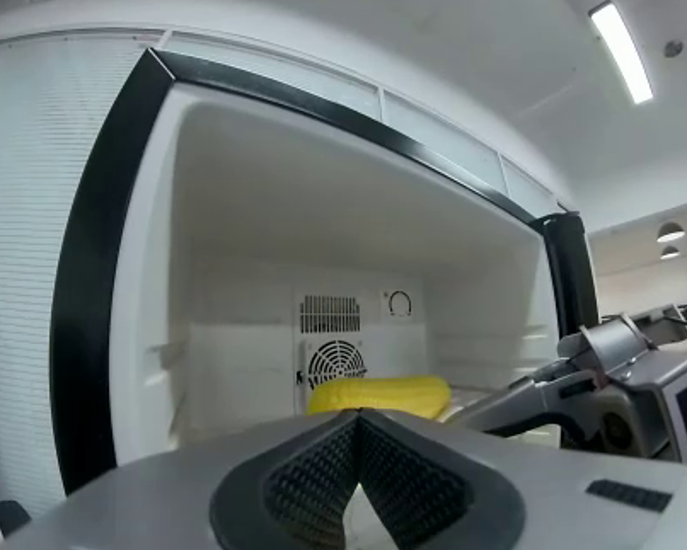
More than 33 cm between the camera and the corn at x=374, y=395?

no

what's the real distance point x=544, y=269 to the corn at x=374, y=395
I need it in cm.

approx. 24.9 cm

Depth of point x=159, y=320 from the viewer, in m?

approx. 0.095 m

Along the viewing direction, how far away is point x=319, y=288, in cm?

approx. 32.6 cm

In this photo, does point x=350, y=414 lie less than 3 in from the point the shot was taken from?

no

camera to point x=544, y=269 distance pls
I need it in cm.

approx. 25.3 cm

